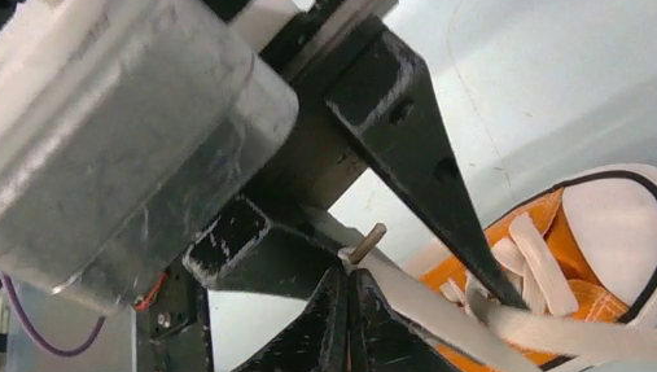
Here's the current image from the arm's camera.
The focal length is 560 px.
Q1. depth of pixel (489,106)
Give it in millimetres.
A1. Close to 363 millimetres.

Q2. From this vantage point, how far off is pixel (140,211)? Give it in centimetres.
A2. Somewhere near 11.2 centimetres.

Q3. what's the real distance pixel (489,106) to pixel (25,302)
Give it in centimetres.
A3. 78.6 centimetres or so.

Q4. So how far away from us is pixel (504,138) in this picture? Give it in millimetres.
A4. Approximately 350 millimetres.

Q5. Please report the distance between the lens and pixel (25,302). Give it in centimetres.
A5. Close to 85.7 centimetres.

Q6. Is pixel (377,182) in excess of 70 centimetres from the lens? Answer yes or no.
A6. No

